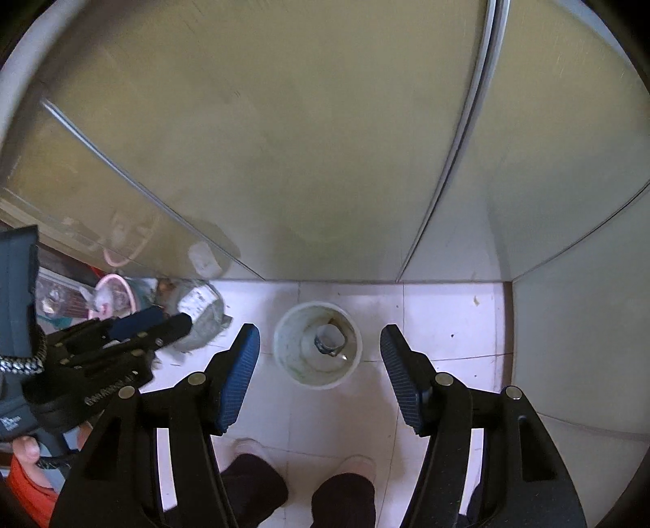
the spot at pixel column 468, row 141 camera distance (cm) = 14.4
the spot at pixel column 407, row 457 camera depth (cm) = 49.3
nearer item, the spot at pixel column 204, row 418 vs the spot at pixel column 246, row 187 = spot at pixel column 204, row 418
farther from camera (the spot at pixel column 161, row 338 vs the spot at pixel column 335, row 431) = spot at pixel column 335, row 431
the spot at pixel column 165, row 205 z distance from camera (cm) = 26.3
